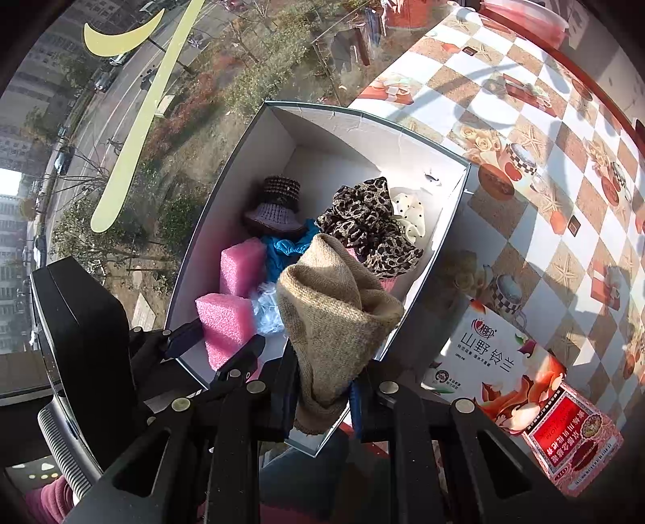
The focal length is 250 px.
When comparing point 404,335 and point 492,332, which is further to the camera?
point 404,335

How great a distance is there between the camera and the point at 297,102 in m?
0.190

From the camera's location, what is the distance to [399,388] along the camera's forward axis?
78 millimetres

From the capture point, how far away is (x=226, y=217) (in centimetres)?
24.4

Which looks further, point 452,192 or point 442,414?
point 452,192

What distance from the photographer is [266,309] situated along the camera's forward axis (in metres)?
0.257

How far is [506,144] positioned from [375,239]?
0.764 feet

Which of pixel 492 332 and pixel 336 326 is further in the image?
pixel 492 332

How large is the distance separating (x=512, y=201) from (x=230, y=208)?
32.4 cm

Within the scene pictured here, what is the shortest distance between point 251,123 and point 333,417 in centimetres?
24.8

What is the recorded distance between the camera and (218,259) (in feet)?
0.868

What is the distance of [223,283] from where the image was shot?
0.797 ft

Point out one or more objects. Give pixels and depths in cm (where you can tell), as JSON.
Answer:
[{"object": "street", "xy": [122, 92]}, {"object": "table", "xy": [536, 225], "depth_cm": 21.5}, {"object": "large window", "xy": [173, 133]}]

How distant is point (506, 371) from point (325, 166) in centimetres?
29.6

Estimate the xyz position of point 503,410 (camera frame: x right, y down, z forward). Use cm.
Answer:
(17.3, 13.1, 16.8)

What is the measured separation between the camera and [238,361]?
14.9 cm

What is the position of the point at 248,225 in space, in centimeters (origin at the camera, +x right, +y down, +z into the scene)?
(-8.3, -5.4, 25.6)

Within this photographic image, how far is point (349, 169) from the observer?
10.77 inches
